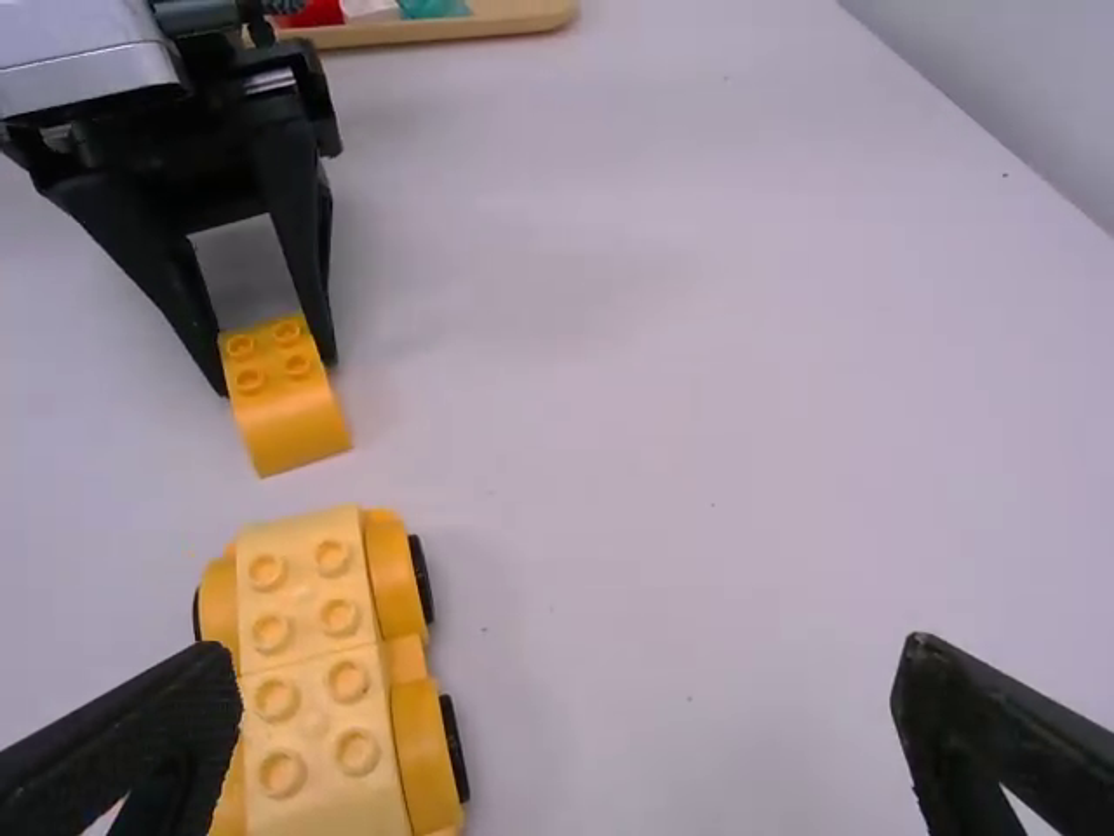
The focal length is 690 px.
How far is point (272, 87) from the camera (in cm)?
22.4
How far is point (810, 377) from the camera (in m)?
0.278
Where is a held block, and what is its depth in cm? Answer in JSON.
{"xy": [282, 397], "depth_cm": 22.8}
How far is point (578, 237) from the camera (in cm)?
31.8
